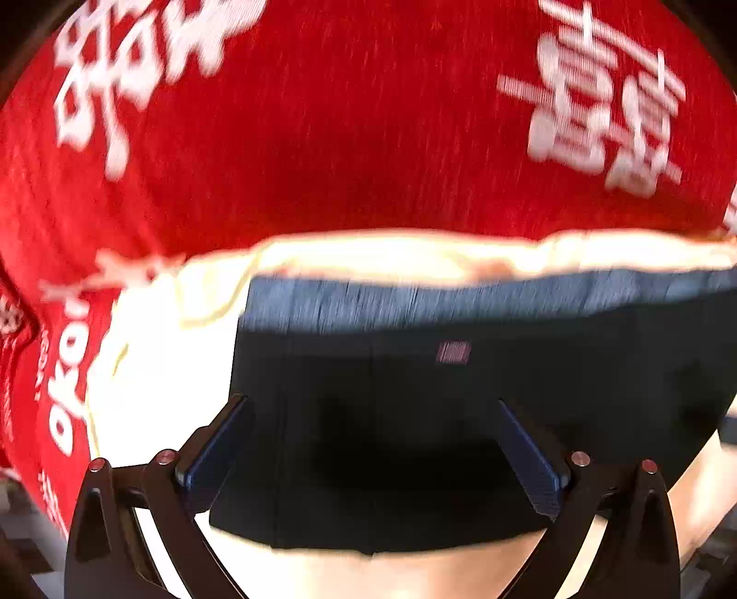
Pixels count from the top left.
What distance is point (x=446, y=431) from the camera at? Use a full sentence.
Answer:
The distance from the camera to point (x=446, y=431) is 151 mm.
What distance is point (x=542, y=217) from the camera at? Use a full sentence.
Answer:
The distance from the camera to point (x=542, y=217) is 198 mm.
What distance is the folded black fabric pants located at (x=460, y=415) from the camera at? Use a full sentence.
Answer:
The distance from the camera to the folded black fabric pants located at (x=460, y=415) is 154 mm.
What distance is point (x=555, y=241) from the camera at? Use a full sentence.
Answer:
The distance from the camera to point (x=555, y=241) is 208 mm.
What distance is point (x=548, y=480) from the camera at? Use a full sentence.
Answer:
The distance from the camera to point (x=548, y=480) is 55 mm.
